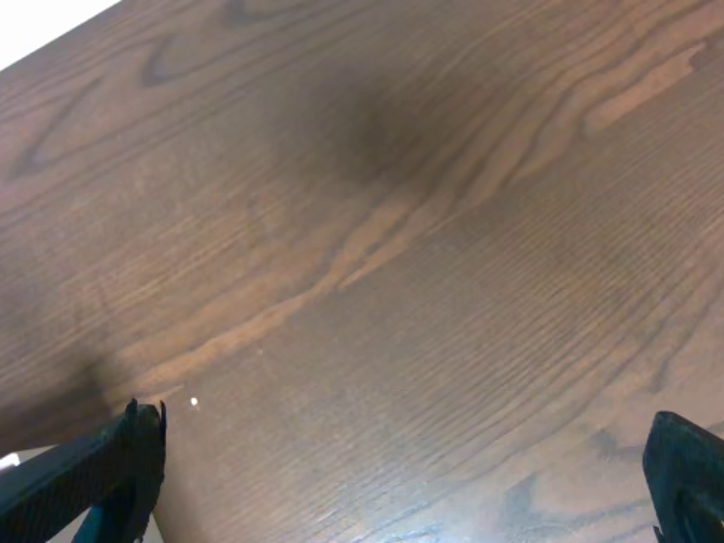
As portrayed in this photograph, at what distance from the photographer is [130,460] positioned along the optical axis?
0.089 meters

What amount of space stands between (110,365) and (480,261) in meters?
0.294

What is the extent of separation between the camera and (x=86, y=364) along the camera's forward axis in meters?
0.397

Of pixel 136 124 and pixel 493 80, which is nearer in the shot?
pixel 493 80

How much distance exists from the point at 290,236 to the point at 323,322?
0.074 metres

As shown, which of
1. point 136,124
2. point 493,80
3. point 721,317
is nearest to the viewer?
point 721,317

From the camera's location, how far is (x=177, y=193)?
416 mm

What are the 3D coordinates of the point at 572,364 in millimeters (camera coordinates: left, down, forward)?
(-147, 65, 331)

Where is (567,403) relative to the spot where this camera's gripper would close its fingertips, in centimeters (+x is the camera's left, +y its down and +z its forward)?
(-13.4, 5.7, 23.1)

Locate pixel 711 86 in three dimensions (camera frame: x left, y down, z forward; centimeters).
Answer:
(-27.2, -14.4, 35.5)

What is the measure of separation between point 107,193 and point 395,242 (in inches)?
9.80

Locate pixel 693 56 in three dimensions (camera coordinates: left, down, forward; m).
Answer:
(-0.262, -0.171, 0.363)

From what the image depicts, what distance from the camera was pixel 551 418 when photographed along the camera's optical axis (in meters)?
0.326

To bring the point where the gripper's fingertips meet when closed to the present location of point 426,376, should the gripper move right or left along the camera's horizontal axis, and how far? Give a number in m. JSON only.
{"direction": "right", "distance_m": 0.038}

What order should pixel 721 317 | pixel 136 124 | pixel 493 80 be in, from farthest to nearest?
pixel 136 124, pixel 493 80, pixel 721 317

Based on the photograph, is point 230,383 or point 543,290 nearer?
point 543,290

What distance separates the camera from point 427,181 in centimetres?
38.0

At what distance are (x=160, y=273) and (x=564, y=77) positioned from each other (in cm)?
35.9

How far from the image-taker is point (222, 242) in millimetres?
399

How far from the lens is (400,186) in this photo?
15.07 inches

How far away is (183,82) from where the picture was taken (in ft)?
1.445

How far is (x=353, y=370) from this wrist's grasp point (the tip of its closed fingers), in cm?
26.6

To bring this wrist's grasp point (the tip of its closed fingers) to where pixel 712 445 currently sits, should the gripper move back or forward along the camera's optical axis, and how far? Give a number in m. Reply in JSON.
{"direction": "back", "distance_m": 0.023}

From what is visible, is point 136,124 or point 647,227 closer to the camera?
point 647,227

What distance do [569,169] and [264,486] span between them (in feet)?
1.060

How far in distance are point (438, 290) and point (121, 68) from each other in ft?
1.145

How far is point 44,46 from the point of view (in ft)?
1.566
